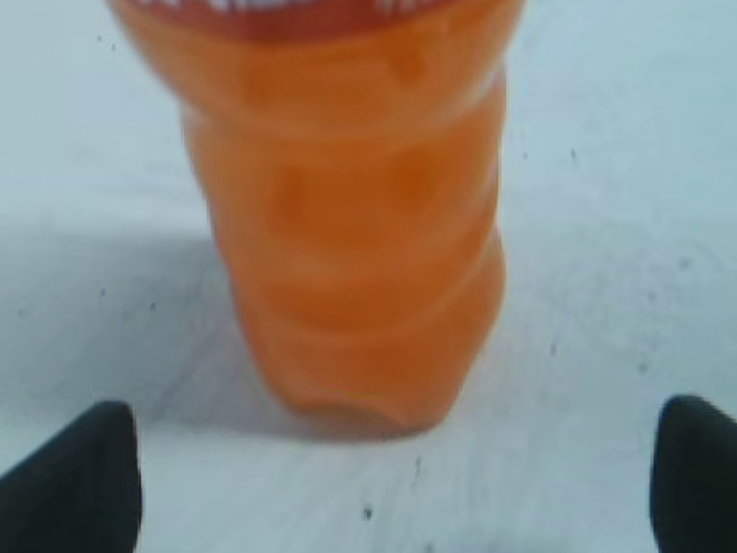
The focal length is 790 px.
From the camera, how far is the surface at 23,483 in cm? Roughly is fine.
Answer:
9
Which of the surface at 226,122 and the surface at 705,252 is at the front, depth-wise?
Answer:
surface at 226,122
So how far is the surface at 292,371 from the surface at 263,148 in cm? Roughly is fine.
Answer:
7
Which sits closer to the camera, the surface at 263,148 or the surface at 37,188, in this frame?
Answer:
surface at 263,148
Depth of the surface at 292,371 from the viewer in cm? Roughly is fine.
Answer:
17
From this vantage point, how far off is the surface at 723,448 in cm? Roughly is fine.
Answer:
10
Kindly provide the distance between the surface at 226,122 and the surface at 705,252. Measure in cm. Roughly is fine.
Answer:
14
